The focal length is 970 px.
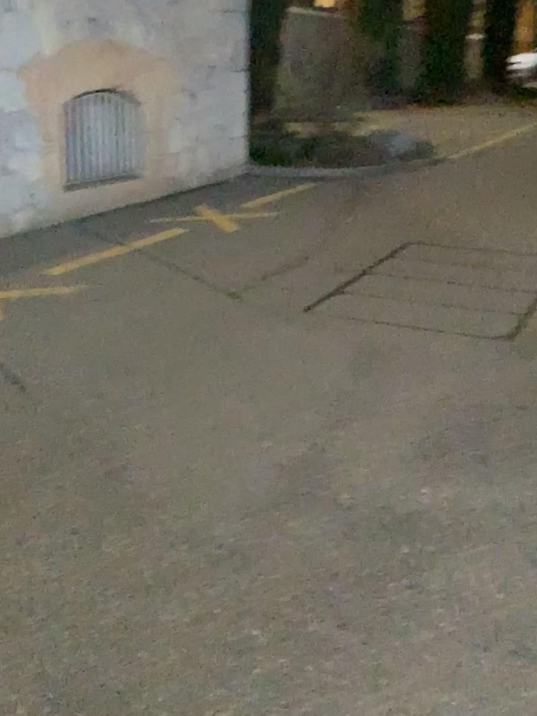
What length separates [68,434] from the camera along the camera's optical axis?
372 centimetres

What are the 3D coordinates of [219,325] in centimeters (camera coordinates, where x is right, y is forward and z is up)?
(-24, 483, 16)

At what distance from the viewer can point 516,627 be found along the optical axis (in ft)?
8.65

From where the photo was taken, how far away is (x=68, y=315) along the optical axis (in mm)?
4923

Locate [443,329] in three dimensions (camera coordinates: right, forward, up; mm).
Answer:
(872, 4844, 142)

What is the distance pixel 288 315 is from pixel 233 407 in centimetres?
108

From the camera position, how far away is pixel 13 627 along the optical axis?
2.59 metres

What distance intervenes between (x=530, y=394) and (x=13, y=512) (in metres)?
2.23

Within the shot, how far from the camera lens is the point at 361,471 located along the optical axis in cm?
350

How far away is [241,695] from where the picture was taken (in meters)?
2.35

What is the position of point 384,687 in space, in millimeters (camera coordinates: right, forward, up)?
(277, 2391, -784)

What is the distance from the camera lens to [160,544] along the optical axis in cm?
299

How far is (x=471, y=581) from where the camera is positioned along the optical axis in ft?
9.32

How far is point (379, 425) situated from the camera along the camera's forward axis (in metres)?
3.88
